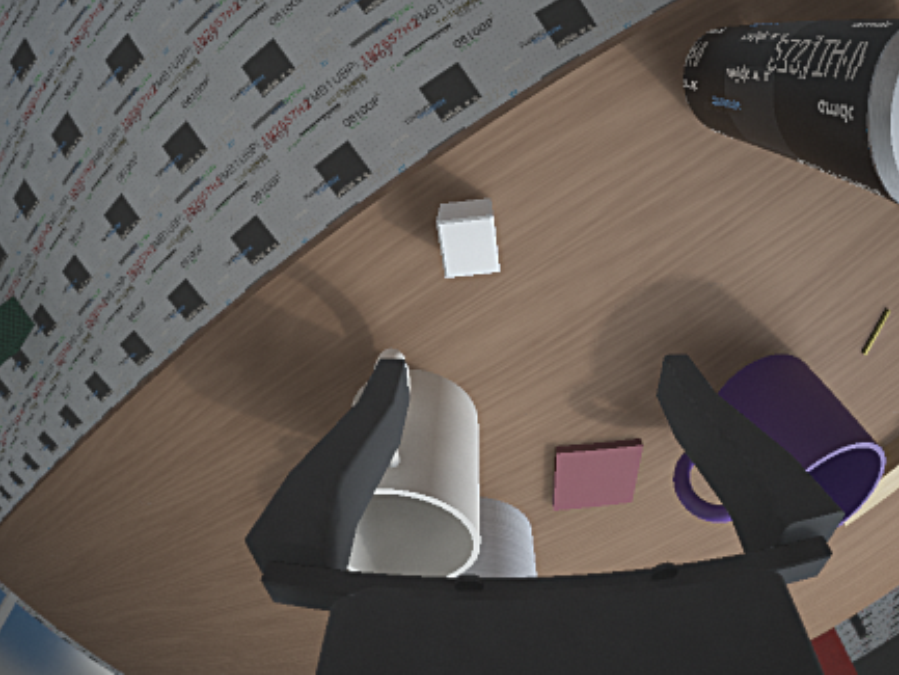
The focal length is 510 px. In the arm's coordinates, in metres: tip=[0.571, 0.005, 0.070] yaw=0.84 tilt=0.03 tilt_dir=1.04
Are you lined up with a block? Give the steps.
Block: pixel (468, 237)
Going straight down, the gripper lands at: (511, 251)
Error right in the picture ≈ -0.020 m
Error up in the picture ≈ 0.018 m
Picture right, in the arm's axes = (cos(yaw), sin(yaw)) = (cos(0.84), sin(0.84)) = (0.667, 0.745)
Picture up, in the arm's axes = (-sin(yaw), cos(yaw)) = (-0.745, 0.667)
Move = error right × picture right + error up × picture up = -0.020 × (0.667, 0.745) + 0.018 × (-0.745, 0.667) = (-0.027, -0.003) m
Goal = tip + move = (0.571, 0.005) + (-0.027, -0.003) = (0.544, 0.002) m
Length of the move = √((-0.027)² + (-0.003)²) = 0.027 m
Lined up (within 0.02 m)? 0.027 ≥ 0.02, so no
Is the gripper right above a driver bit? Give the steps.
Driver bit: pixel (877, 331)
Going straight down, the gripper lands at: (511, 251)
Error right in the picture ≈ 0.248 m
Error up in the picture ≈ -0.055 m
Picture right, in the arm's axes = (cos(yaw), sin(yaw)) = (cos(0.84), sin(0.84)) = (0.667, 0.745)
Picture up, in the arm's axes = (-sin(yaw), cos(yaw)) = (-0.745, 0.667)
Move = error right × picture right + error up × picture up = 0.248 × (0.667, 0.745) + (-0.055) × (-0.745, 0.667) = (0.206, 0.148) m
Goal = tip + move = (0.571, 0.005) + (0.206, 0.148) = (0.777, 0.153) m
Length of the move = √(0.206² + 0.148²) = 0.254 m
Lined up (within 0.02 m)? 0.254 ≥ 0.02, so no
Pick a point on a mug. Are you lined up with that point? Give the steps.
Mug: pixel (430, 476)
Going straight down, the gripper lands at: (511, 251)
Error right in the picture ≈ -0.038 m
Error up in the picture ≈ -0.072 m
Picture right, in the arm's axes = (cos(yaw), sin(yaw)) = (cos(0.84), sin(0.84)) = (0.667, 0.745)
Picture up, in the arm's axes = (-sin(yaw), cos(yaw)) = (-0.745, 0.667)
Move = error right × picture right + error up × picture up = -0.038 × (0.667, 0.745) + (-0.072) × (-0.745, 0.667) = (0.028, -0.076) m
Goal = tip + move = (0.571, 0.005) + (0.028, -0.076) = (0.599, -0.071) m
Length of the move = √(0.028² + (-0.076)²) = 0.081 m
Lined up (within 0.02 m)? 0.081 ≥ 0.02, so no
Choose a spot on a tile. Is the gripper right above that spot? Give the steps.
Tile: pixel (596, 474)
Going straight down, the gripper lands at: (511, 251)
Error right in the picture ≈ 0.056 m
Error up in the picture ≈ -0.148 m
Picture right, in the arm's axes = (cos(yaw), sin(yaw)) = (cos(0.84), sin(0.84)) = (0.667, 0.745)
Picture up, in the arm's axes = (-sin(yaw), cos(yaw)) = (-0.745, 0.667)
Move = error right × picture right + error up × picture up = 0.056 × (0.667, 0.745) + (-0.148) × (-0.745, 0.667) = (0.148, -0.057) m
Goal = tip + move = (0.571, 0.005) + (0.148, -0.057) = (0.719, -0.052) m
Length of the move = √(0.148² + (-0.057)²) = 0.159 m
Lined up (within 0.02 m)? 0.159 ≥ 0.02, so no
